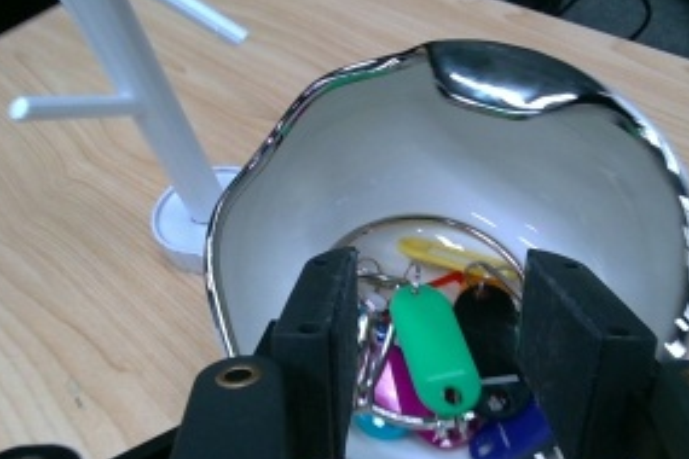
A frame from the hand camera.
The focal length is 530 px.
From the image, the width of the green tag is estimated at 2.0 cm.
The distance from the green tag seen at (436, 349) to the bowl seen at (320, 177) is 7.1 cm.
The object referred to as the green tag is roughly 4.8 cm long.
